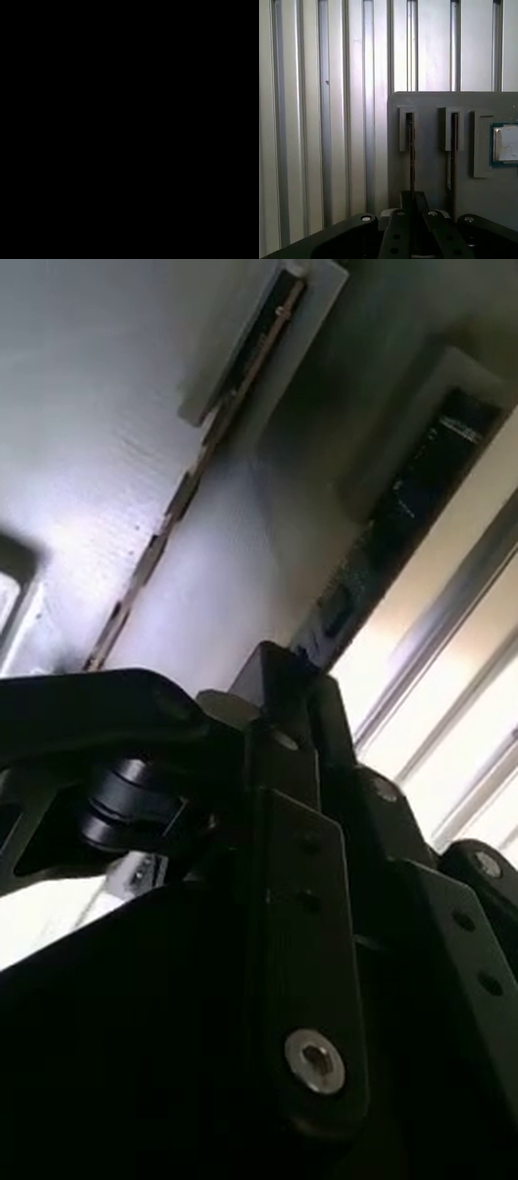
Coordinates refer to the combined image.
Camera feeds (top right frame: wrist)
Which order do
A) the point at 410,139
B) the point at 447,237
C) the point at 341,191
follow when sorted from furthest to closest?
the point at 341,191 > the point at 410,139 > the point at 447,237

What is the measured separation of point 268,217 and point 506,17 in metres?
0.28

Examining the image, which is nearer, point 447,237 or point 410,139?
point 447,237

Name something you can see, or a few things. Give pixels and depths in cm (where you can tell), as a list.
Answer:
- grey parts tray (439, 194): 18.9 cm
- square silver processor (510, 144): 17.5 cm
- ram (411, 145)

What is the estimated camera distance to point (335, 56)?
7.52 inches

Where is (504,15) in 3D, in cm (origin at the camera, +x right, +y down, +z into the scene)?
(10.6, -10.4, 19.0)

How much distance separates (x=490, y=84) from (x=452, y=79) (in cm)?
3.6

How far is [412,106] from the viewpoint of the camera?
18.0 centimetres

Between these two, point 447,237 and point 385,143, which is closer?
point 447,237

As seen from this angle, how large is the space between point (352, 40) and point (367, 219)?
0.497 feet

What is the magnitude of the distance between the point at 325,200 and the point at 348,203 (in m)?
0.02

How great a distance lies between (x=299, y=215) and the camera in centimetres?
19.7

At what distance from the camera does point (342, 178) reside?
0.20 meters

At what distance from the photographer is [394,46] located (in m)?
0.19

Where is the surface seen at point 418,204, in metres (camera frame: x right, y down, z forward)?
(0.019, 0.047, 0.132)

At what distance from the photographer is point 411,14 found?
191 mm

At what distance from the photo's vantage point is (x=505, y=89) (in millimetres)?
192

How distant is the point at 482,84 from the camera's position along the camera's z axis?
19.2cm
